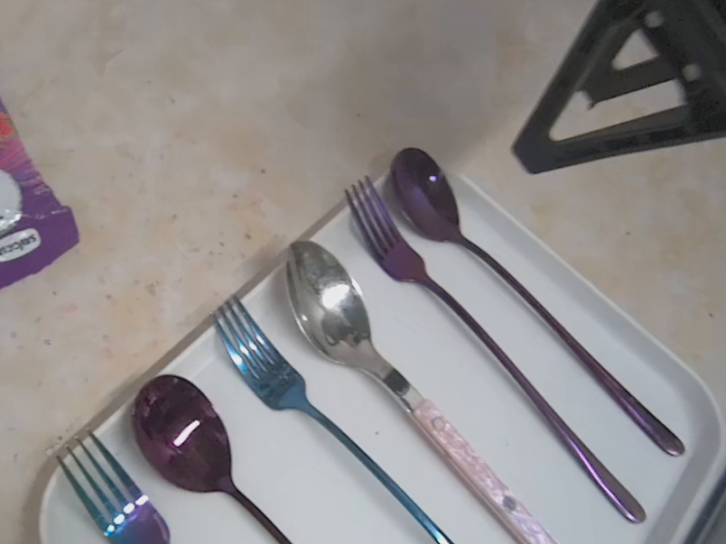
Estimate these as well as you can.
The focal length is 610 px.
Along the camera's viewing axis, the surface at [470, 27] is 48.5 cm out.
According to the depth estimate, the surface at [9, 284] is 25.3 cm from the camera.
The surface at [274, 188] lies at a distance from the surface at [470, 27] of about 21.1 cm.
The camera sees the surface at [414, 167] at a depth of 36.7 cm.
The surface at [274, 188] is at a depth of 34.7 cm.
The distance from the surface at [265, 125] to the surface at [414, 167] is 8.6 cm.
